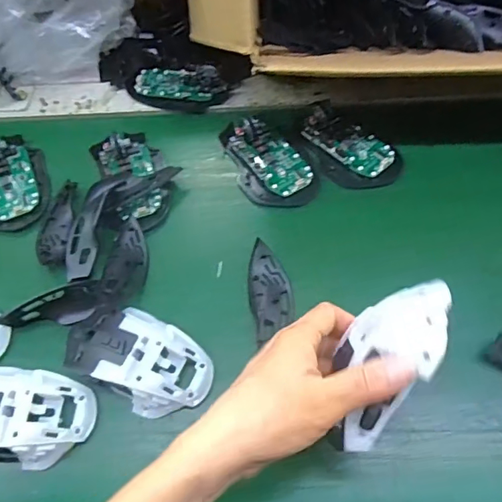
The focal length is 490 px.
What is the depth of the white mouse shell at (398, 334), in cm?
28.4
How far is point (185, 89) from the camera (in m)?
0.52
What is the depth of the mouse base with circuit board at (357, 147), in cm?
47.2
